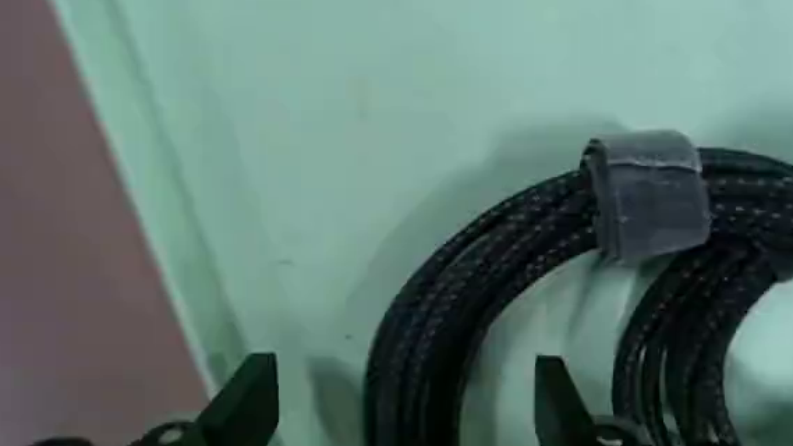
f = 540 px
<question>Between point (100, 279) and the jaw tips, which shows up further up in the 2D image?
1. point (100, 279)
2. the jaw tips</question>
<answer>1. point (100, 279)</answer>
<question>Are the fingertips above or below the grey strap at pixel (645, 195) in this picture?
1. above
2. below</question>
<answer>2. below</answer>
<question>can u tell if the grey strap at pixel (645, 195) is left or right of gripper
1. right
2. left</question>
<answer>1. right</answer>
